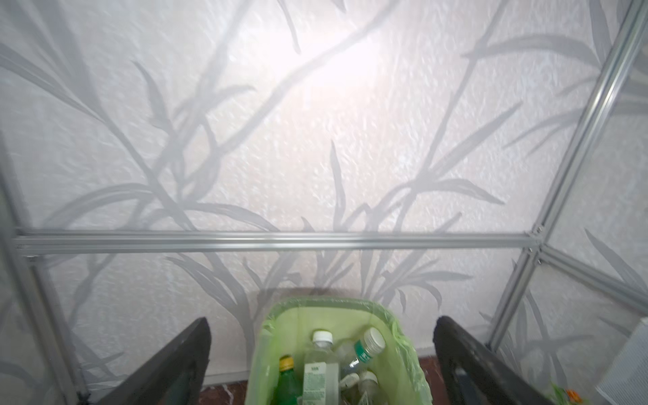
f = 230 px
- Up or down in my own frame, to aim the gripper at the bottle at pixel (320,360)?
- In gripper coordinates, the vertical direction toward the bottle at pixel (320,360) is down.
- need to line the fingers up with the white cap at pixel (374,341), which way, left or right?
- Right.
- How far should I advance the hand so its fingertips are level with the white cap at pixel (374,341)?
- I'd say 8.4 inches.
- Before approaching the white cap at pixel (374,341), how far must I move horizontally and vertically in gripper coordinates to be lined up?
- You'd move 4.1 inches to the right and 13.0 inches down.
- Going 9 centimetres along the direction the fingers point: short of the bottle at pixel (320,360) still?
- Yes.
